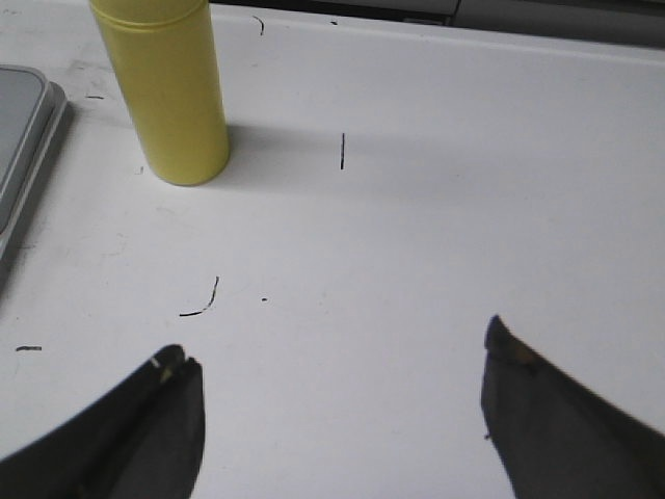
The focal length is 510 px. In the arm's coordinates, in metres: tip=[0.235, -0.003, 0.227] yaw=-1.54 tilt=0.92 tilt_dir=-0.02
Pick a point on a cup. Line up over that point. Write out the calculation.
Cup: pixel (158, 41)
Going straight down, the gripper lands at: (320, 489)
Gap right in the picture ≈ -0.089 m
Gap up in the picture ≈ 0.199 m
Picture right, in the arm's axes = (cos(yaw), sin(yaw)) = (cos(-1.54), sin(-1.54)) = (0.031, -1.000)
Picture up, in the arm's axes = (-sin(yaw), cos(yaw)) = (1.000, 0.031)
Move = gap right × picture right + gap up × picture up = -0.089 × (0.031, -1.000) + 0.199 × (1.000, 0.031) = (0.196, 0.095) m
New position = tip + move = (0.235, -0.003) + (0.196, 0.095) = (0.431, 0.092) m
Length of the move = √(0.196² + 0.095²) = 0.218 m
Lined up before moving (within 0.02 m)? 0.218 ≥ 0.02, so no
